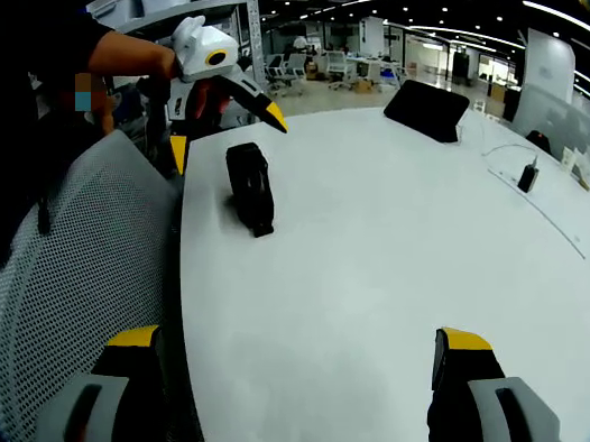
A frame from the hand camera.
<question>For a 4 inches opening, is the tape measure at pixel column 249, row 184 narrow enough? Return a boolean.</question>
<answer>True</answer>
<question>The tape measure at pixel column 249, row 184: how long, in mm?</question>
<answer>I make the tape measure at pixel column 249, row 184 about 115 millimetres.</answer>
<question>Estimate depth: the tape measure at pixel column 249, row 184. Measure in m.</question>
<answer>Maybe 0.27 metres.</answer>
